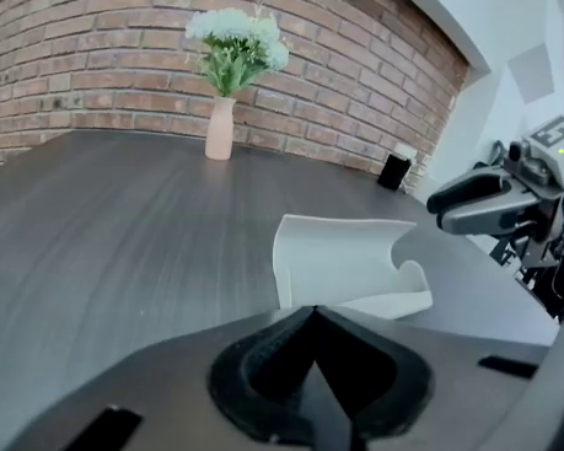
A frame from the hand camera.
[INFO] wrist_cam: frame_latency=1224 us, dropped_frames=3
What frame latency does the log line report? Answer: The log line reports a frame latency of 1224 us.
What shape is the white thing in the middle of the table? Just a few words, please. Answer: A curved sheet with a curled edge
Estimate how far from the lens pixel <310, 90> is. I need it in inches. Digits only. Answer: 18.8
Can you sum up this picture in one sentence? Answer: A dark tabletop by a brick wall holds a vase of pale flowers, a curved white object and a small black item, with robotic equipment at the right and a dark gripper in the foreground.
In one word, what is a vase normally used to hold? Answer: Flowers
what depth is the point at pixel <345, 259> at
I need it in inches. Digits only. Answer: 8.3
